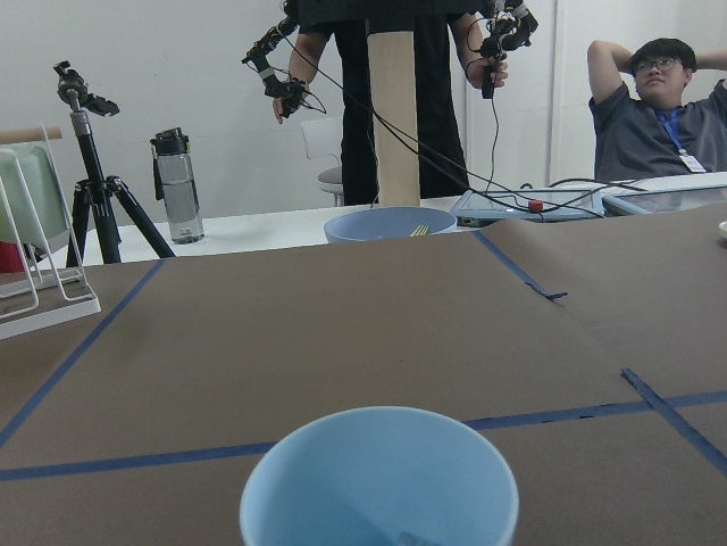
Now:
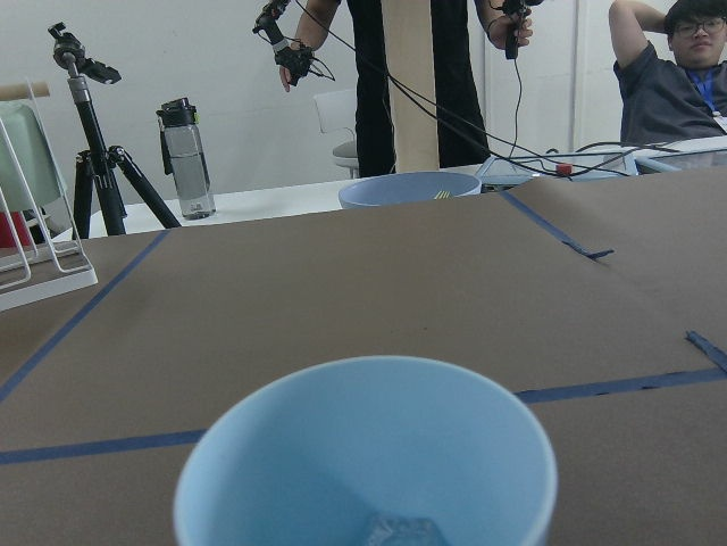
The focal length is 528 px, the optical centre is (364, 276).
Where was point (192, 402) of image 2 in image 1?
[197, 424]
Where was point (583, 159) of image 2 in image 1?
[554, 196]
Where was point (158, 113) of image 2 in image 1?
[151, 141]
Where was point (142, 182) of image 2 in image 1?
[137, 211]
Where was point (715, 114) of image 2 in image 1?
[681, 152]
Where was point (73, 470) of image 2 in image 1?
[95, 483]
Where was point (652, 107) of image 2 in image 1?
[623, 143]
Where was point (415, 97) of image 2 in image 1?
[397, 133]
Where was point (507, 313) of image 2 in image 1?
[472, 348]
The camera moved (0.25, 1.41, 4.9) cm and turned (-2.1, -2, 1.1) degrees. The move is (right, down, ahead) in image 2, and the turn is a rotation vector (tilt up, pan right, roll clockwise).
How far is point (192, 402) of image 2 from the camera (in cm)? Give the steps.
In image 1: (197, 424)
Lens distortion: small
Without the rotation = (197, 424) rotated by (2.1, 2, -1.1) degrees = (221, 405)
Parallax in x = 221 - 192 = 29 px
Pixels from centre = 221 - 364 = -143 px
Depth = (focal length * move right - pixels from centre * move ahead) / parallax = (528 * 0.25 - (-143) * 4.9) / 29 = (132 - (-700.7)) / 29 = 832.7 / 29 = 28.7 cm
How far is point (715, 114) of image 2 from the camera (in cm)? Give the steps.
In image 1: (681, 152)
Lens distortion: small
Without the rotation = (681, 152) rotated by (2.1, 2, -1.1) degrees = (707, 122)
Parallax in x = 707 - 715 = -8 px, too small to triangulate
Depth by eye: about 161.7 cm
